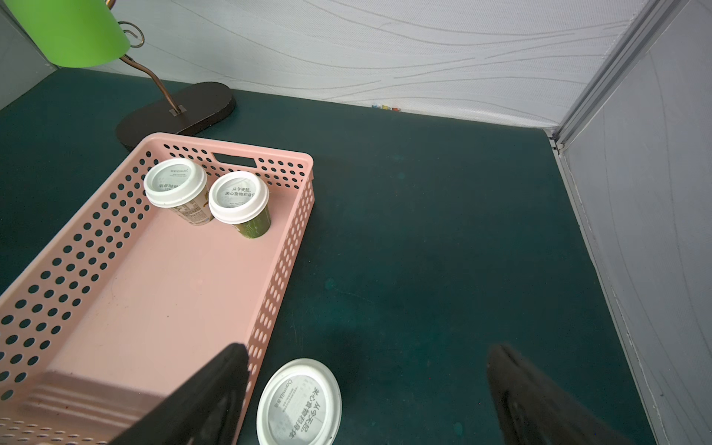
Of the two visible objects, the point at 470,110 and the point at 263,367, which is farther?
the point at 470,110

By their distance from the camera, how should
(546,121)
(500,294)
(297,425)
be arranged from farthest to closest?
(546,121)
(500,294)
(297,425)

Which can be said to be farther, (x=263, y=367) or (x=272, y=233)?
(x=272, y=233)

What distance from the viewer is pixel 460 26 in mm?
440

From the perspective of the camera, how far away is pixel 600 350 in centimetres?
32.0

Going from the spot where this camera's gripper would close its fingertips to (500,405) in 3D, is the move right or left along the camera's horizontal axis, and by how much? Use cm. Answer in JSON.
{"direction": "right", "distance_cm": 4.9}

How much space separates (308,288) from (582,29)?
58.0 cm

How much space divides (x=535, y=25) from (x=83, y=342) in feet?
2.531

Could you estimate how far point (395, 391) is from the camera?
287 millimetres

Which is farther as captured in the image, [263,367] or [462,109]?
[462,109]

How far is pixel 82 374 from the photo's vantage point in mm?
281

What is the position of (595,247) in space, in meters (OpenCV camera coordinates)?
(0.373, 0.045, 0.401)

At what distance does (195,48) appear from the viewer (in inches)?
21.59

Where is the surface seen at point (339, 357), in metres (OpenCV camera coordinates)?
(-0.028, 0.158, 0.302)

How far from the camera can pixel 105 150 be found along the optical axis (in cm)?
47.6

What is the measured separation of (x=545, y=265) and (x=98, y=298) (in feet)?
2.047

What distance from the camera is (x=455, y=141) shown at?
52.4 centimetres

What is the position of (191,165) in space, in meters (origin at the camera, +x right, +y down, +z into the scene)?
(-0.238, -0.067, 0.343)

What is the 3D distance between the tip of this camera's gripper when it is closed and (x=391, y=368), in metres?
0.237

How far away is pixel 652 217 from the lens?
1.122 feet

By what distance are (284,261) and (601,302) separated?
1.452 ft

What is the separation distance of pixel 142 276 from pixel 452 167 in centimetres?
52.5

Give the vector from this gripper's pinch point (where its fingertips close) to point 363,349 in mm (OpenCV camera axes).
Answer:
(-1, 101, 213)

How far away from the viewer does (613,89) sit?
431 mm

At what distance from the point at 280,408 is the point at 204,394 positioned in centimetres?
17.4

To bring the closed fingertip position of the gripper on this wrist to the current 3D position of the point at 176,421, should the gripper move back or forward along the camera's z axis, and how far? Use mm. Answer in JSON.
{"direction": "back", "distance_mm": 31}

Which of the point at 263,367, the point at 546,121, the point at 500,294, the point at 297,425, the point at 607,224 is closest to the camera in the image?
the point at 297,425
